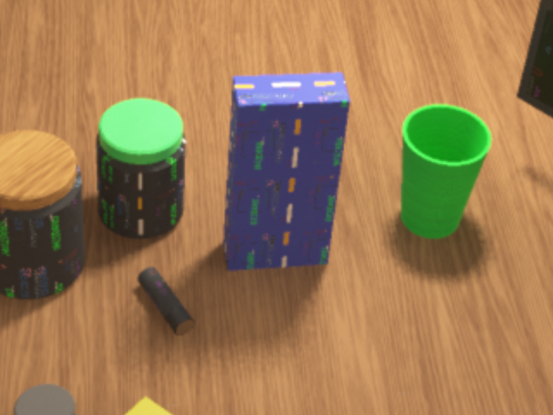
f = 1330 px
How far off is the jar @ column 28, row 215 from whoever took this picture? 41.0 inches.
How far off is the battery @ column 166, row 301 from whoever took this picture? 43.3 inches.
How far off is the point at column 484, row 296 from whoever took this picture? 45.2 inches.
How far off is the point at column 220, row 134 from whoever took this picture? 50.1 inches.
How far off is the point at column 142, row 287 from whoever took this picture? 44.2 inches.
